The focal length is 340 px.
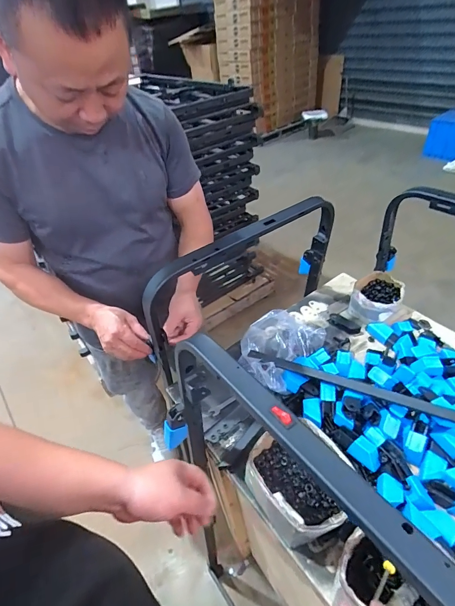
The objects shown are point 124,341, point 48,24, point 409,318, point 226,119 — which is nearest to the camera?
point 48,24

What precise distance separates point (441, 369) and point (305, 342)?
28.6cm

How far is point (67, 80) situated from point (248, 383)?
1.655 feet

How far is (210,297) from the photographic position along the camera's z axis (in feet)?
6.837

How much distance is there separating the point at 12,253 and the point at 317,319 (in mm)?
736

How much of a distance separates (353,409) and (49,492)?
500 millimetres

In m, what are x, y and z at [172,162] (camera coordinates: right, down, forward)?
(-0.126, -0.323, 0.781)

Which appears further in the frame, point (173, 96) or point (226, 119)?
point (173, 96)

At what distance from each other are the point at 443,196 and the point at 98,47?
26.79 inches

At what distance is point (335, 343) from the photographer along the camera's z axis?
0.841 metres

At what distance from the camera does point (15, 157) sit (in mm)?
625

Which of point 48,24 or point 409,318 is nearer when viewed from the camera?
point 48,24

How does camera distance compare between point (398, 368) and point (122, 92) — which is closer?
point (122, 92)

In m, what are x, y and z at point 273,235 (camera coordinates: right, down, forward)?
(0.349, -0.517, 2.591)

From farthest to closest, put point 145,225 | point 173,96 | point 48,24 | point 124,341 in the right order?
point 173,96
point 145,225
point 124,341
point 48,24

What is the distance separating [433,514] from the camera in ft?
1.777

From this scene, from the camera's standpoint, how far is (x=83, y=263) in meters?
0.759

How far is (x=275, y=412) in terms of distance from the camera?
353 mm

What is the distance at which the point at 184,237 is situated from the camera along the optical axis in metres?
0.905

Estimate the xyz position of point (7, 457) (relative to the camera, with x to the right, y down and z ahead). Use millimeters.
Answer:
(-240, 169, 373)

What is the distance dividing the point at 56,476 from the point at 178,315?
395 mm

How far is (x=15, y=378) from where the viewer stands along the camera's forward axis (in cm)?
182.6

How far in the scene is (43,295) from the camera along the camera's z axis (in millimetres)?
736
